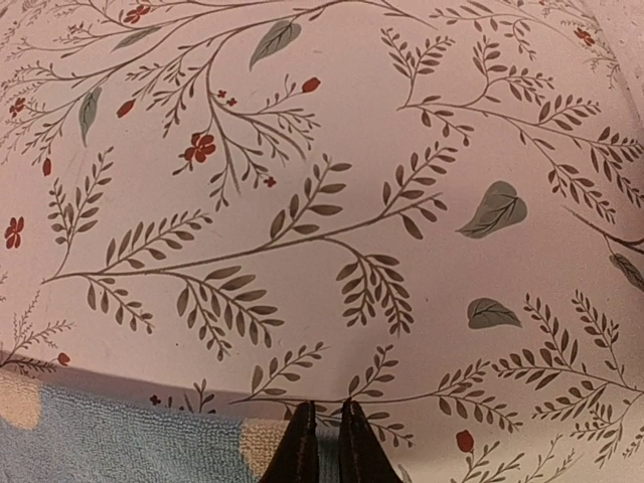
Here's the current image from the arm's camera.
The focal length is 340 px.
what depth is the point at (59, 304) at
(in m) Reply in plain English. The camera is separated from the point at (59, 304) by 0.114 metres.
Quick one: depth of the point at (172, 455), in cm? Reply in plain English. The camera is separated from the point at (172, 455) by 9.6 centimetres.
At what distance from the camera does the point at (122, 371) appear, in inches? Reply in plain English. The point at (122, 371) sits 4.3 inches from the camera.
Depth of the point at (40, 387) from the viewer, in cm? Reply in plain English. The point at (40, 387) sits 9.8 centimetres from the camera.
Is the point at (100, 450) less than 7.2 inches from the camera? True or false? true
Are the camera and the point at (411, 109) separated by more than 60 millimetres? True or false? true
